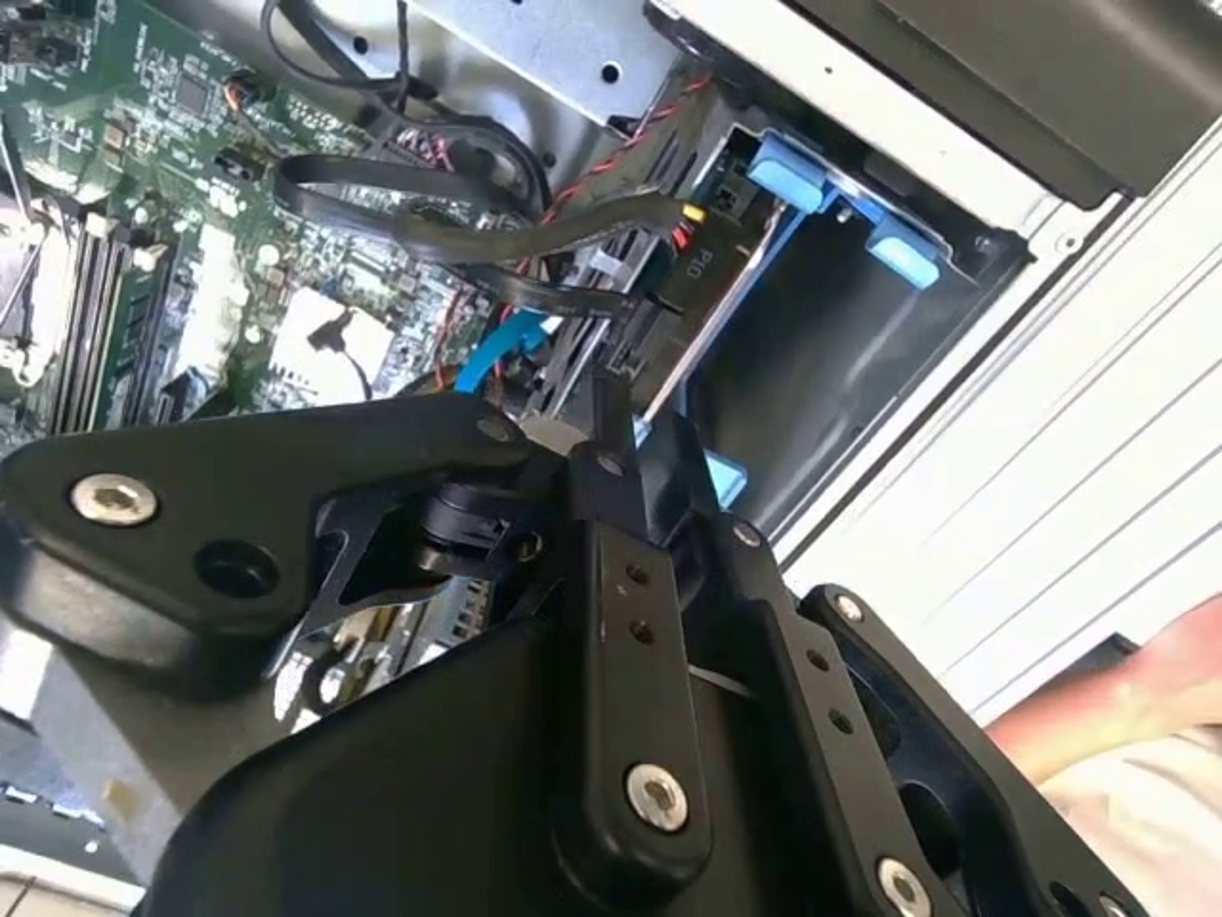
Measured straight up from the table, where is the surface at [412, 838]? Its height is 28 centimeters.
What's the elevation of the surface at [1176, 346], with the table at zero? Its height is 0 centimeters.
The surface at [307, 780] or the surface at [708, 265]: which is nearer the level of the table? It's the surface at [708, 265].
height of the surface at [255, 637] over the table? It's 27 centimeters up.
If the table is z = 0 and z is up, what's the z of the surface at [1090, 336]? Its height is 0 centimeters.
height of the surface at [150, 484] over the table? It's 26 centimeters up.
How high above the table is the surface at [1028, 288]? Its height is 16 centimeters.
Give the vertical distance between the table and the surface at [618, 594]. Its height is 25 centimeters.
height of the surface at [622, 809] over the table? It's 28 centimeters up.
